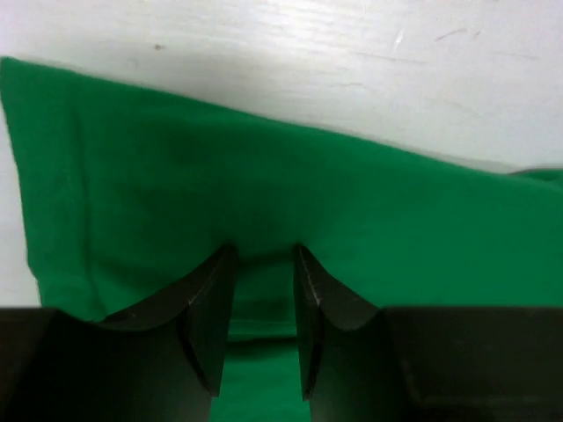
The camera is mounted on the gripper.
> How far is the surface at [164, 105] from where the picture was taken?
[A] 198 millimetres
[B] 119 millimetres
B
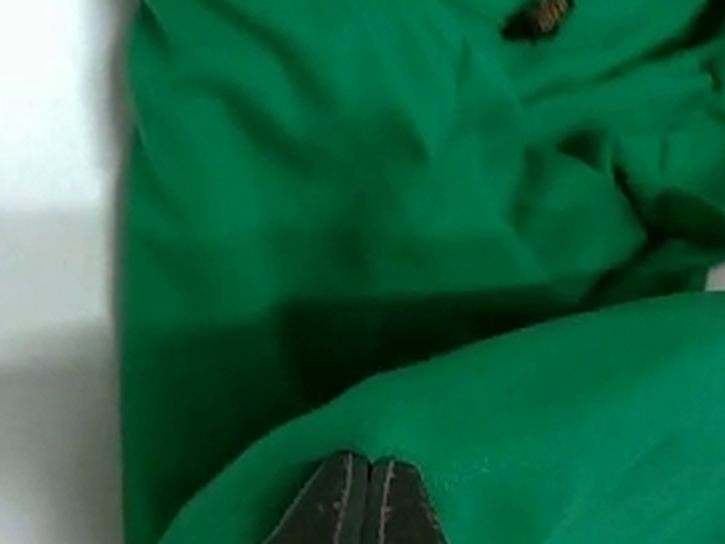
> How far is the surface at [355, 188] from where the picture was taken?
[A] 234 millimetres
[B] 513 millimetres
A
